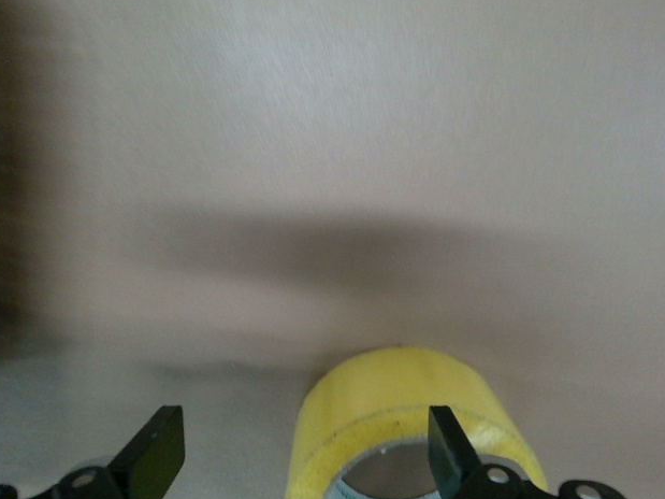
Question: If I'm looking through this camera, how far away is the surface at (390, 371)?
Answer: It's roughly 179 millimeters from the lens.

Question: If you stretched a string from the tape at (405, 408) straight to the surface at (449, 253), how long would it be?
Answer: Somewhere around 72 millimeters.

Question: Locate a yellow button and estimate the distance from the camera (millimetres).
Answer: I can't answer that: there isn't a yellow button in the photo.

